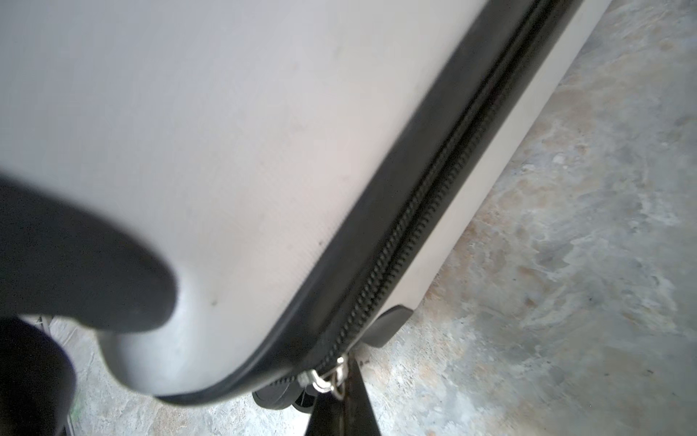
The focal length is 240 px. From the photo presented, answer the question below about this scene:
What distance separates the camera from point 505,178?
17.0 cm

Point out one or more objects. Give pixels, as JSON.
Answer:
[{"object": "black zipper band", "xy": [415, 211]}]

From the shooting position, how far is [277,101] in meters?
0.05

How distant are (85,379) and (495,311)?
0.55 metres

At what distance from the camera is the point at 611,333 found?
125 mm

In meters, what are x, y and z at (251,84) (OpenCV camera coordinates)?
(-0.015, -0.026, 0.045)

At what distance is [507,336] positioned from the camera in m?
0.14

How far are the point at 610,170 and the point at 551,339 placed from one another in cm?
10.0

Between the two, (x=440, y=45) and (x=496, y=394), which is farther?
(x=496, y=394)

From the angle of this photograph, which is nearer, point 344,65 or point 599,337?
point 344,65

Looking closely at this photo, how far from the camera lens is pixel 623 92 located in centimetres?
15.3

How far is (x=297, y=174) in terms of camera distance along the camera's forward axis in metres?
0.05

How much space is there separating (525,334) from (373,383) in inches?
3.86

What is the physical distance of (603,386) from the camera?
0.12 metres

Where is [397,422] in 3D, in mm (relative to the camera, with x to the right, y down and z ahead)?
(40, 112, 157)

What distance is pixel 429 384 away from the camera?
0.509 feet

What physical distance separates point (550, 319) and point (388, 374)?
0.10 meters
